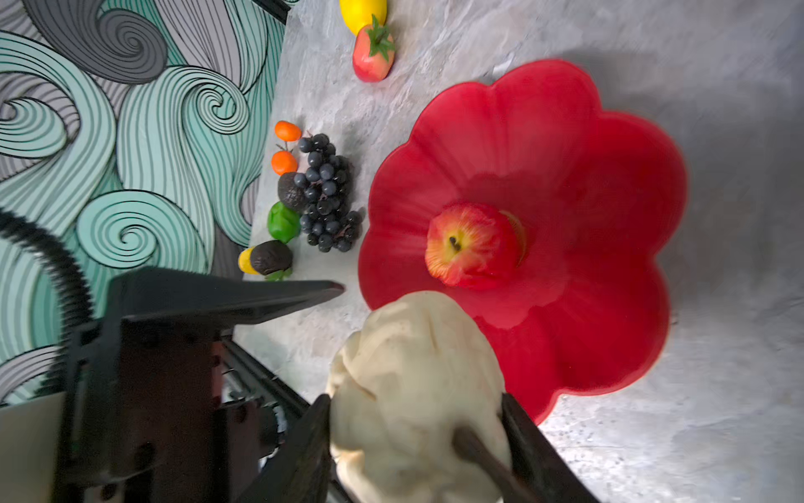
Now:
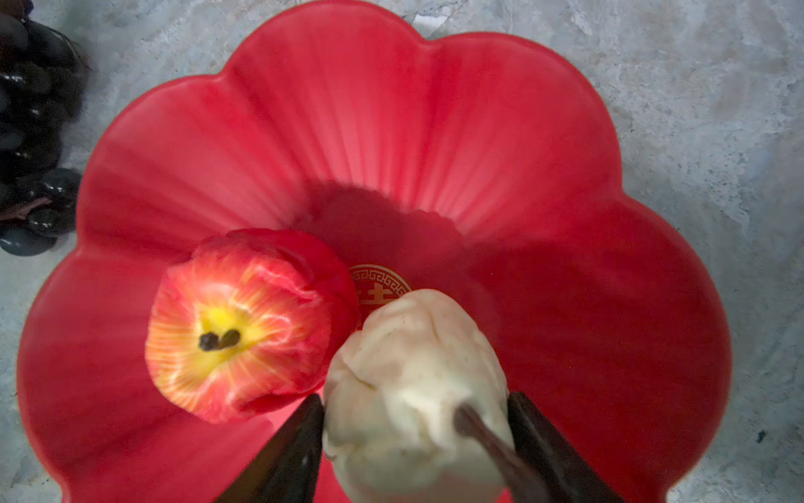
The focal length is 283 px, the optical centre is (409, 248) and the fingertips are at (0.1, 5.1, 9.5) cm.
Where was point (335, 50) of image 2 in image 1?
[451, 110]
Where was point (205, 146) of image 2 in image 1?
[409, 178]
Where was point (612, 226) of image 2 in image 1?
[608, 132]
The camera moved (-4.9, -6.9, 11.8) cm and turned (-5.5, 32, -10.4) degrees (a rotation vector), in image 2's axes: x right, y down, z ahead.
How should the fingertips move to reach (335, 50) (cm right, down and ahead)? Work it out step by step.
Match in image 1: (451, 110)
Lens distortion: small, but non-square pixels can throw off triangulation
Estimated depth ~ 12.6 cm
Right of the camera ~ -3.3 cm
Down from the camera ~ -8.3 cm
Offset = (right, down, depth) - fingertips = (-3.3, -8.3, 12.6) - (0.1, 5.1, 9.5) = (-3.4, -13.4, 3.1) cm
Would closing now pinch that exact spot? no
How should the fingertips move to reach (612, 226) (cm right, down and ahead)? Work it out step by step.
Match in image 1: (608, 132)
Lens distortion: small
Corrected for the turn = (608, 132) rotated by (5.5, -32, 10.4) degrees = (444, 145)
Disparity in x = 444 - 612 = -168 px
Pixels from centre = 444 - 409 = 35 px
Depth = (focal length * move right - pixels from centre * move ahead) / disparity = (283 * (-4.9) - 35 * 11.8) / (-168) = (-1386.7 - 413) / (-168) = -1799.7 / (-168) = 10.7 cm
Right of the camera = (x - centre x) * depth / focal length = (612 - 409) * 10.7 / 283 = 7.7 cm
Down from the camera = (y - centre y) * depth / focal length = (226 - 248) * 10.7 / 283 = -0.8 cm
Offset = (right, down, depth) - fingertips = (7.7, -0.8, 10.7) - (0.1, 5.1, 9.5) = (7.6, -5.9, 1.2) cm
Would closing now pinch that exact spot? no
